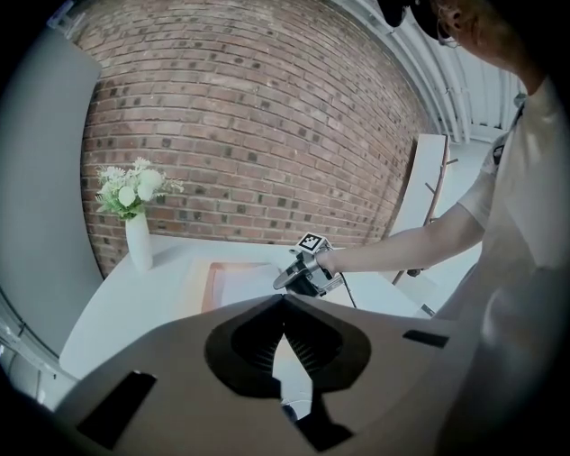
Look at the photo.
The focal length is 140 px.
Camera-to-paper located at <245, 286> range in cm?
40.8
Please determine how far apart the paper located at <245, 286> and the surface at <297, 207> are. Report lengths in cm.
47.4
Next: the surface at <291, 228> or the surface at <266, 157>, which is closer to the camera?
surface at <266, 157>
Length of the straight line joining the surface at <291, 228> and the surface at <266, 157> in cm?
39.1
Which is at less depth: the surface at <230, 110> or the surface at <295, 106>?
surface at <230, 110>
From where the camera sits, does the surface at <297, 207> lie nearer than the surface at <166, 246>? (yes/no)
no
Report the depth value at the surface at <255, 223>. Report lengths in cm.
66.7
